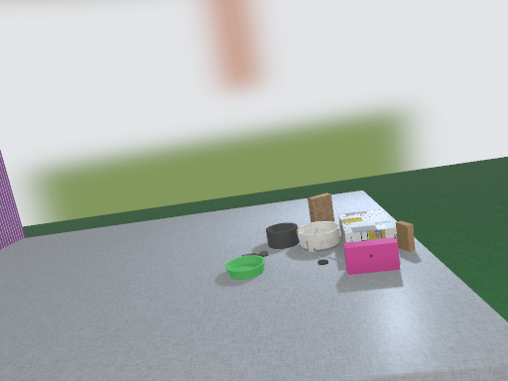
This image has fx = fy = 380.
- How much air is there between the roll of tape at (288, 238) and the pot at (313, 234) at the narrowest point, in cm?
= 0.9
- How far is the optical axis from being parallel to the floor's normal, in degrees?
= 79
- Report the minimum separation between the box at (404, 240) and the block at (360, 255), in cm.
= 7.3
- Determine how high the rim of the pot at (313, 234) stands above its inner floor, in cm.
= 4.6
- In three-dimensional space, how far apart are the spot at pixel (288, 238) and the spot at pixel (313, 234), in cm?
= 9.4
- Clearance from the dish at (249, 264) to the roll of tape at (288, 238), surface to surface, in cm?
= 10.5
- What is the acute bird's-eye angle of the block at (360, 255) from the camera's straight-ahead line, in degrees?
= 82
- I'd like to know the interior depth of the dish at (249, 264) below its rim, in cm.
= 1.9
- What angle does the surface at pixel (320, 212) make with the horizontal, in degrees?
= 90
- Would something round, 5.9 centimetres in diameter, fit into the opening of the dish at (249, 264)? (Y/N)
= Y
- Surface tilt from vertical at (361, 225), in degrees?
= 90
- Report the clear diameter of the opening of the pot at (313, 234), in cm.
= 10.9
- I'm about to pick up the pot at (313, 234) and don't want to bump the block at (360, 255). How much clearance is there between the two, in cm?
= 12.5
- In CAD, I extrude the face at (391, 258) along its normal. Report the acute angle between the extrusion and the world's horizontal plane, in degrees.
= 0
